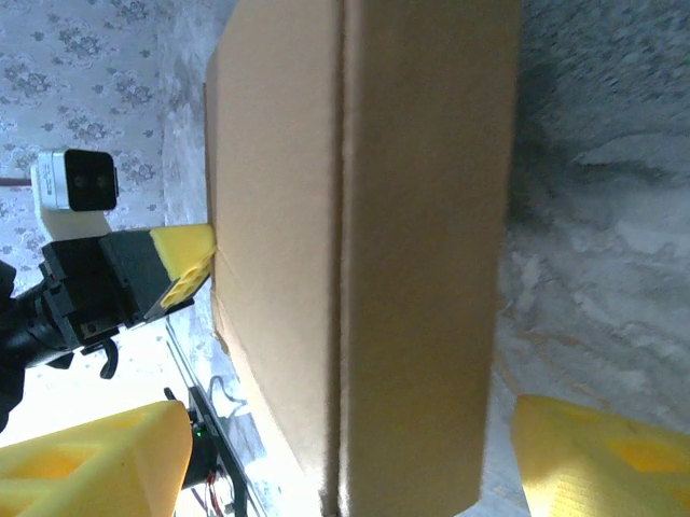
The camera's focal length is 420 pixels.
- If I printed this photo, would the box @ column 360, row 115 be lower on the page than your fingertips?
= no
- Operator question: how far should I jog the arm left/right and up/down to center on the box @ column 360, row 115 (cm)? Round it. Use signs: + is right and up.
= (0, 6)
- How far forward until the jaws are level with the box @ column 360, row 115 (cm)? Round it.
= 1
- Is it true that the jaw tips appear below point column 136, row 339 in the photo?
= yes
